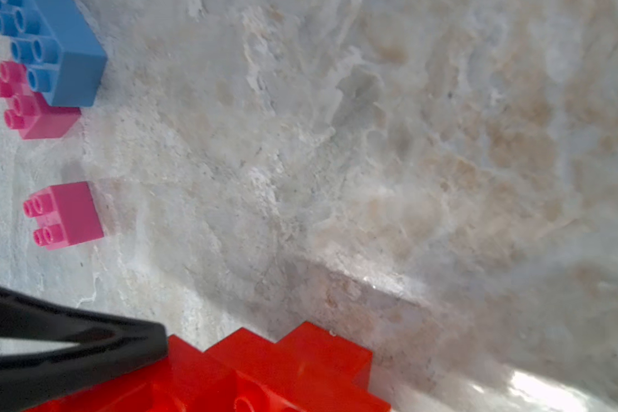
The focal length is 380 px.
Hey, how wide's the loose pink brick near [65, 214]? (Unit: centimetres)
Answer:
3 cm
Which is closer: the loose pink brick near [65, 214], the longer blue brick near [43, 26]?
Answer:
the longer blue brick
